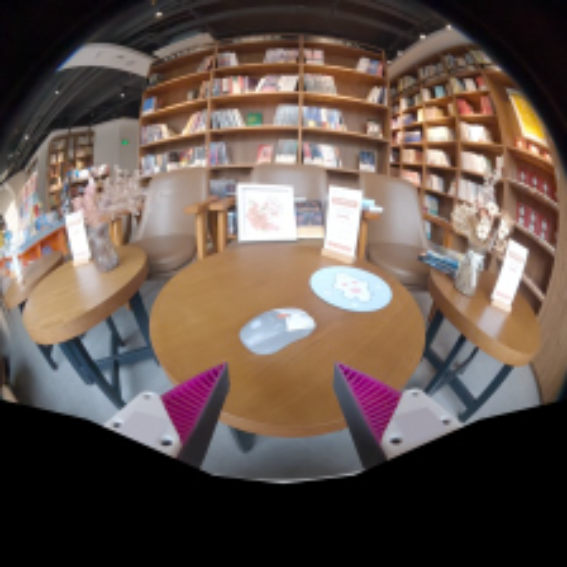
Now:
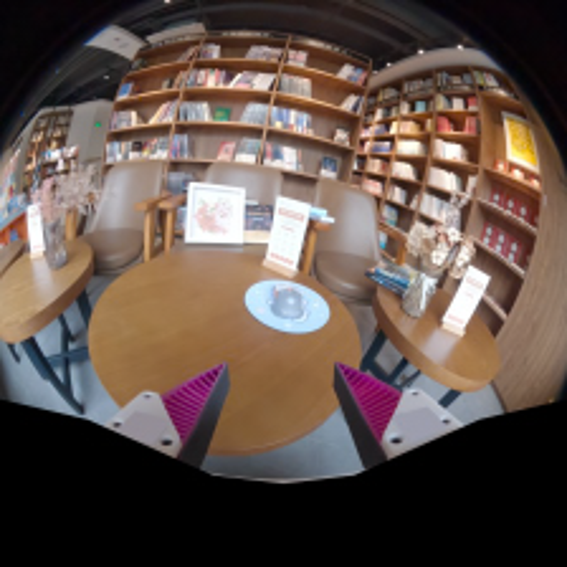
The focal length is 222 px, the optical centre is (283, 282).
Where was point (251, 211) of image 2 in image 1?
[301, 207]
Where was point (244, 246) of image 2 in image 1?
[298, 241]
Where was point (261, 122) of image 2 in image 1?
[295, 123]
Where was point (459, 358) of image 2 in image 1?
[509, 332]
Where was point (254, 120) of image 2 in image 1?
[287, 121]
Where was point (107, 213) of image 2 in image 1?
[154, 221]
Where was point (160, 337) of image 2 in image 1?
[230, 322]
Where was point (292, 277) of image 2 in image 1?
[351, 263]
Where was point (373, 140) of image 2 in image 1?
[404, 130]
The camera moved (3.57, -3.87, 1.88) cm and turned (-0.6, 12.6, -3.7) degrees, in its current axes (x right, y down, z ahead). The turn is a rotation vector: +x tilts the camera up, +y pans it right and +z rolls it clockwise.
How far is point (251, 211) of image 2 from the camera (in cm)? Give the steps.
Match in image 1: (301, 207)
Lens distortion: small
With the camera's turn undone = (301, 207) rotated by (0.6, -12.6, 3.7) degrees = (257, 204)
Disparity in y = 204 - 211 = -7 px, too small to triangulate
Depth ~ 109.0 cm
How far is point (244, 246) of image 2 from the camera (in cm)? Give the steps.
Match in image 1: (298, 241)
Lens distortion: small
With the camera's turn undone = (298, 241) rotated by (0.6, -12.6, 3.7) degrees = (252, 238)
Disparity in x = 252 - 244 = 8 px, too small to triangulate
Depth ~ 103.6 cm
